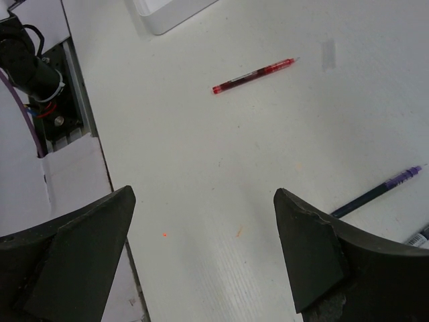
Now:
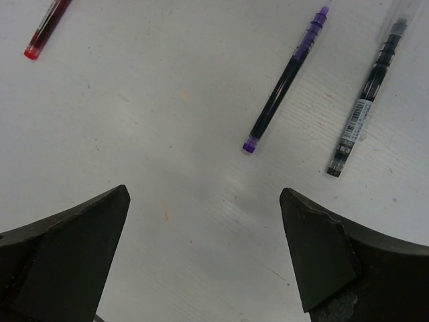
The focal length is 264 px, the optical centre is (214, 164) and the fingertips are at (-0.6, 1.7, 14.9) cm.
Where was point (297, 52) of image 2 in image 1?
[389, 182]
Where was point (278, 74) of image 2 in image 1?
[368, 187]
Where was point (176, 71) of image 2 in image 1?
[301, 149]
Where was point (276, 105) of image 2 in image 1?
[357, 206]
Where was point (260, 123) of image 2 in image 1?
[340, 210]
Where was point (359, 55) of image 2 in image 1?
out of view
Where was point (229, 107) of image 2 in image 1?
[324, 190]
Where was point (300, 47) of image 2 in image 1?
[392, 180]
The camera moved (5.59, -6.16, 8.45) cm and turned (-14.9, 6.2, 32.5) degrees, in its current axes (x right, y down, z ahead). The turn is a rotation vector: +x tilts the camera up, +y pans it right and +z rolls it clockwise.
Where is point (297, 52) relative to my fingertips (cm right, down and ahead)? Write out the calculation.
Match in image 1: (389, 182)
Lens distortion: small
Without the rotation = (389, 182) rotated by (14.9, -6.2, -32.5) degrees = (325, 27)
Shift in x = 325 − 297 = 28 px
Pixels from centre = 325 − 214 = 111 px
Depth = (focal length × move right − pixels from centre × move ahead) / shift = (264 × 5.59 − 111 × 8.45) / 28 = (1475.76 − 937.95) / 28 = 537.81 / 28 = 19.2 cm
Right of the camera = (x − centre x) × depth / focal length = (297 − 214) × 19.2 / 264 = 6.0 cm
Down from the camera = (y − centre y) × depth / focal length = (52 − 164) × 19.2 / 264 = -8.1 cm
Offset = (right, down, depth) − fingertips = (6.0, -8.1, 19.2) − (-0.6, 1.7, 14.9) = (6.6, -9.8, 4.3) cm
Is that point where the fingertips would close? no
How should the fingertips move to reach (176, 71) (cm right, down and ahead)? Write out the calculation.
Match in image 1: (301, 149)
Lens distortion: small
Without the rotation = (301, 149) rotated by (14.9, -6.2, -32.5) degrees = (235, 43)
Shift in x = 235 − 176 = 59 px
Pixels from centre = 235 − 214 = 21 px
Depth = (focal length × move right − pixels from centre × move ahead) / shift = (264 × 5.59 − 21 × 8.45) / 59 = (1475.76 − 177.45) / 59 = 1298.31 / 59 = 22.0 cm
Right of the camera = (x − centre x) × depth / focal length = (176 − 214) × 22.0 / 264 = -3.2 cm
Down from the camera = (y − centre y) × depth / focal length = (71 − 164) × 22.0 / 264 = -7.8 cm
Offset = (right, down, depth) − fingertips = (-3.2, -7.8, 22.0) − (-0.6, 1.7, 14.9) = (-2.6, -9.5, 7.1) cm
Is that point where the fingertips would close? no
